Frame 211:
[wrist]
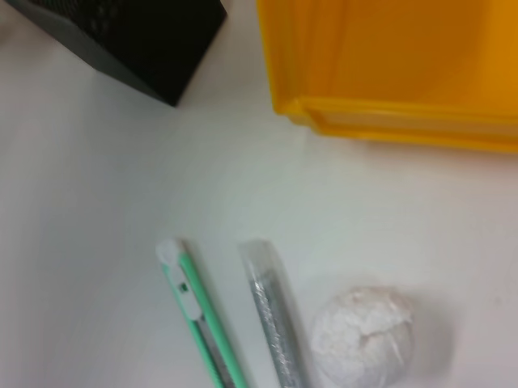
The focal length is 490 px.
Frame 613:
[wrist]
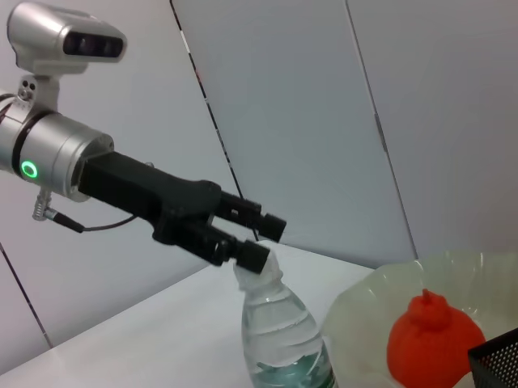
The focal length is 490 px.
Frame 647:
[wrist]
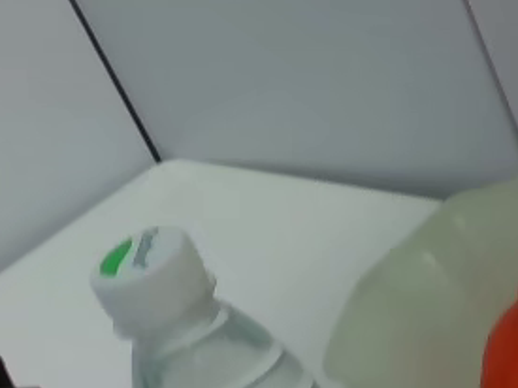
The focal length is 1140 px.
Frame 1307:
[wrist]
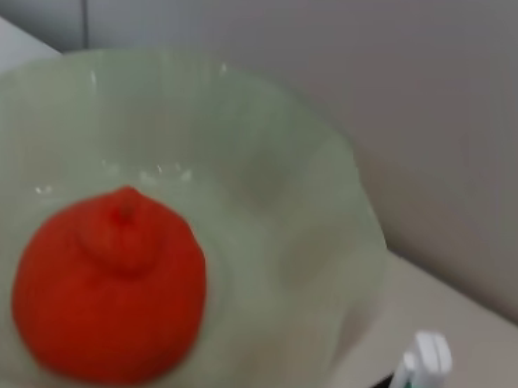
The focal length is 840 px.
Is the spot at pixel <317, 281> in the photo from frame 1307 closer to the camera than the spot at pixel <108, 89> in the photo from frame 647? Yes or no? Yes.
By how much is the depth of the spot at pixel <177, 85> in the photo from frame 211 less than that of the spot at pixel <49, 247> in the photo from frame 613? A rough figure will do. 51 centimetres.
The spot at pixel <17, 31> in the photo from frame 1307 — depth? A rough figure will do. 52 centimetres.
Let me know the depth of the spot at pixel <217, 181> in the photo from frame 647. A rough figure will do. 85 centimetres.
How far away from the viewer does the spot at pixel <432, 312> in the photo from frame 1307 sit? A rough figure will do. 42 centimetres.
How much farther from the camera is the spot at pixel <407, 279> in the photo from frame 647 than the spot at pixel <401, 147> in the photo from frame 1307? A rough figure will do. 11 centimetres.
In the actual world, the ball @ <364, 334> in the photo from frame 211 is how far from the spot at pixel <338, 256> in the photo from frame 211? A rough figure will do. 5 centimetres.
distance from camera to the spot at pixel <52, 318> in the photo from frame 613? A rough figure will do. 83 centimetres.
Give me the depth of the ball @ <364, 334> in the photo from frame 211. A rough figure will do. 23 centimetres.
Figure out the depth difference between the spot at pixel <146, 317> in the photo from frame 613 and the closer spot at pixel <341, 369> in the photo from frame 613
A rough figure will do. 36 centimetres.
